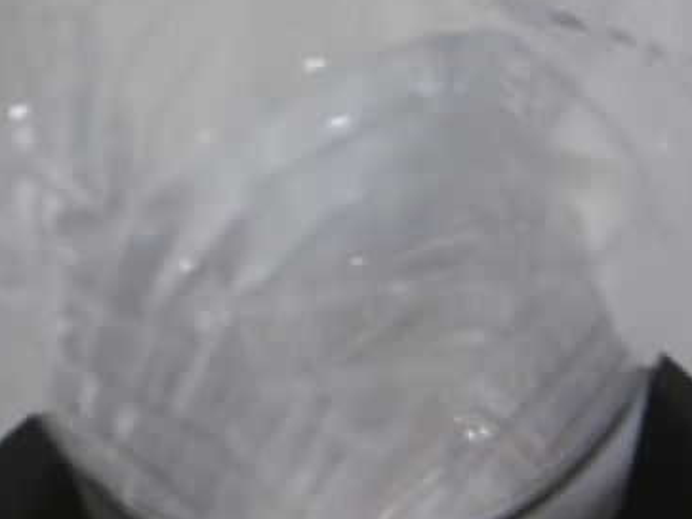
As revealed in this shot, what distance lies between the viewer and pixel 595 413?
4.40 inches

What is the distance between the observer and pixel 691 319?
15.51 inches

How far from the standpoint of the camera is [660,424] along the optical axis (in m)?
0.092

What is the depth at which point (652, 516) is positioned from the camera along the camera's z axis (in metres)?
0.095

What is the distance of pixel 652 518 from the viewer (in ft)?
0.313

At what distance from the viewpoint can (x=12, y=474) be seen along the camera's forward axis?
0.286 ft

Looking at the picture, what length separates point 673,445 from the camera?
3.49 inches

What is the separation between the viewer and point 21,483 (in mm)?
86
